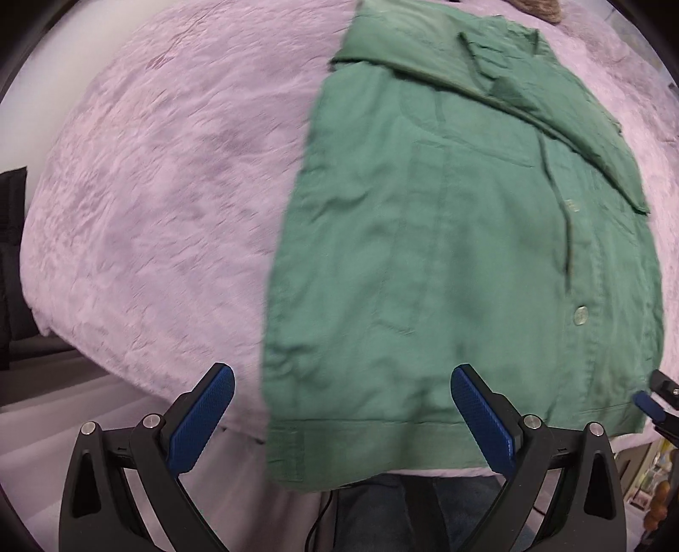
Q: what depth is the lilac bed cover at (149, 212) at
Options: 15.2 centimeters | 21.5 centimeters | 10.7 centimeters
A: 15.2 centimeters
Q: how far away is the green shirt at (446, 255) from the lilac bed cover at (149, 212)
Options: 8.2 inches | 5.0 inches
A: 8.2 inches
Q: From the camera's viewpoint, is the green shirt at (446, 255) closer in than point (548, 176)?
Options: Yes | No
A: Yes
